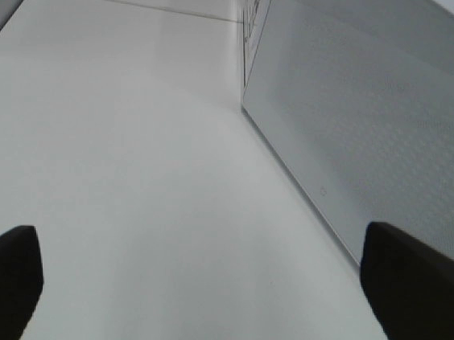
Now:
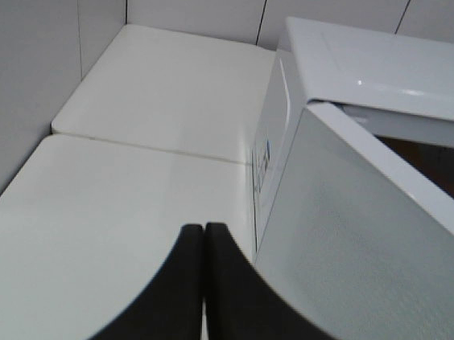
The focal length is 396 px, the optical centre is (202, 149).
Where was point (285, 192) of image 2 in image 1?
[273, 17]
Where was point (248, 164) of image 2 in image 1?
[239, 22]
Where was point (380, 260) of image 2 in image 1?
[358, 55]
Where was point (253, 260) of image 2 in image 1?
[241, 101]
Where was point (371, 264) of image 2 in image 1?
[349, 63]
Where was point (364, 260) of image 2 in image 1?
[343, 61]
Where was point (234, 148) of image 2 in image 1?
[226, 8]
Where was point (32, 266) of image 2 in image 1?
[31, 99]
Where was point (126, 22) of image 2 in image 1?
out of view
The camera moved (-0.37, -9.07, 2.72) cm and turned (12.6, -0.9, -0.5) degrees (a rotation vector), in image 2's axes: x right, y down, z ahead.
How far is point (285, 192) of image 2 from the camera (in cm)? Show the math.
Match in image 1: (273, 17)
Lens distortion: small
With the camera's turn undone = (273, 17) rotated by (-12.6, 0.9, 0.5) degrees = (277, 109)
Parallax in y = 109 − 192 = -83 px
Pixels from centre = 109 − 149 = -40 px
Depth = (focal length × move down − pixels from centre × move ahead) ÷ parallax = (396 × (-9.07) − (-40) × 2.72) ÷ (-83) = (-3591.72 − (-108.8)) ÷ (-83) = -3482.92 ÷ (-83) = 42.0 cm
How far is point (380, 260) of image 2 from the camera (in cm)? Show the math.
Match in image 1: (358, 55)
Lens distortion: small
With the camera's turn undone = (358, 55) rotated by (-12.6, 0.9, 0.5) degrees = (361, 145)
Parallax in y = 145 − 260 = -115 px
Pixels from centre = 145 − 149 = -4 px
Depth = (focal length × move down − pixels from centre × move ahead) ÷ parallax = (396 × (-9.07) − (-4) × 2.72) ÷ (-115) = (-3591.72 − (-10.88)) ÷ (-115) = -3580.84 ÷ (-115) = 31.1 cm
